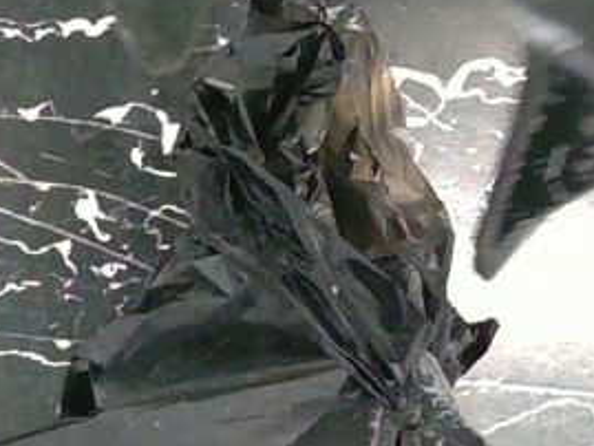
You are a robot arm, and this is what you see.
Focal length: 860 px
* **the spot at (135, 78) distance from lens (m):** 0.378
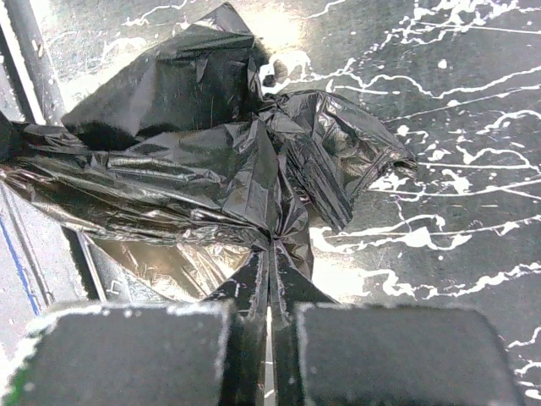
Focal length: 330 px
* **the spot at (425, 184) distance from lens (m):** 0.239
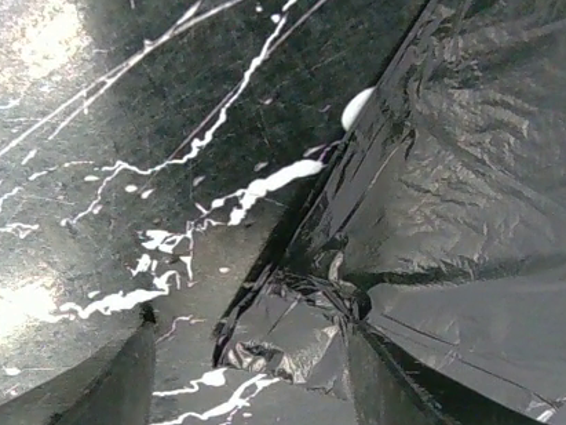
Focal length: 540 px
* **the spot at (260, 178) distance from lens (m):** 0.123
